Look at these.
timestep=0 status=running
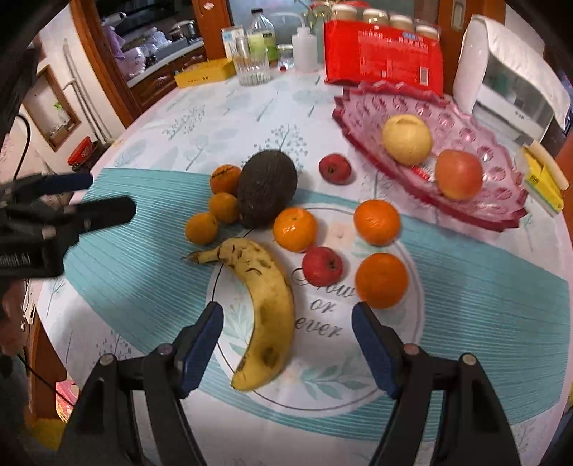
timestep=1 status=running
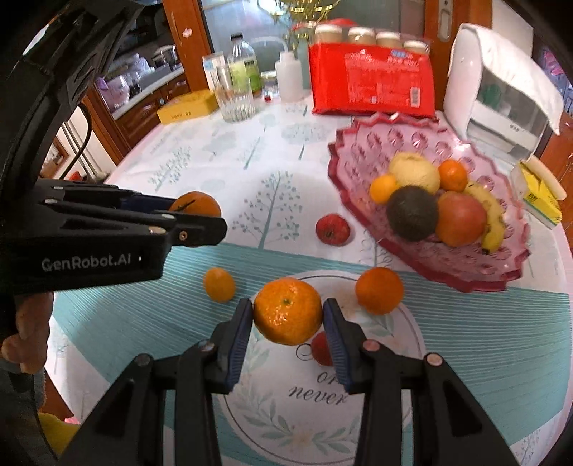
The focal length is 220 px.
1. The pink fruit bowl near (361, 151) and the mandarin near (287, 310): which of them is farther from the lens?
the pink fruit bowl
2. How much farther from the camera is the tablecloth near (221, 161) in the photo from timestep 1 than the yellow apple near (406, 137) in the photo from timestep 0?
5.4 inches
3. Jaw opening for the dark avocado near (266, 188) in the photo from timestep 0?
approximately 2.1 inches
